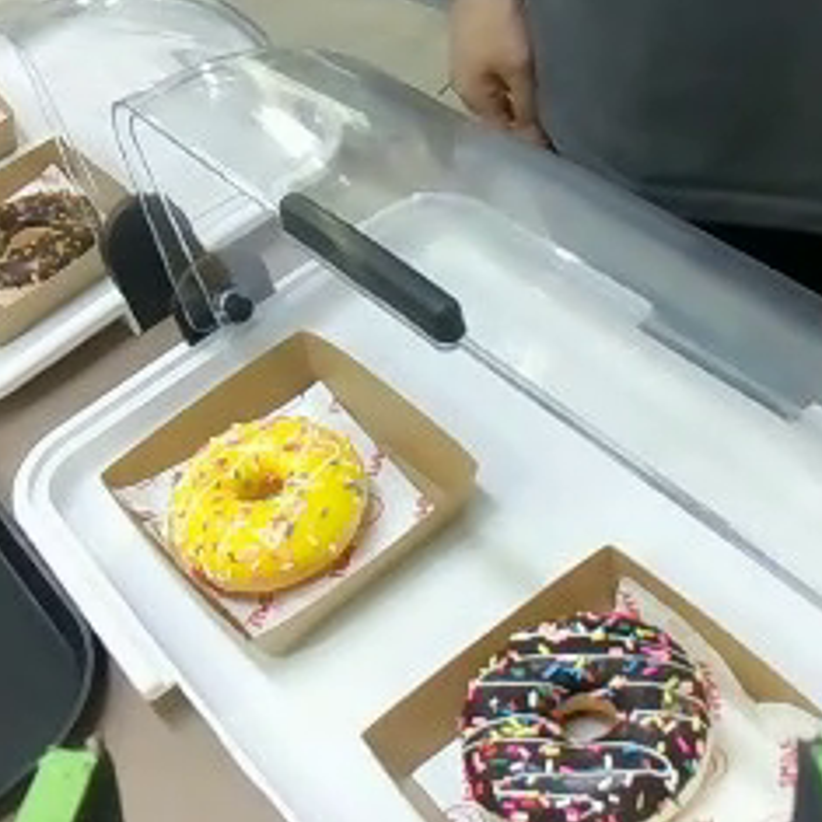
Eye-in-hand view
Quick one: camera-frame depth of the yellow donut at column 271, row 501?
Around 55.3cm.
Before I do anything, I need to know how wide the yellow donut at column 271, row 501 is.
Around 9.1cm.
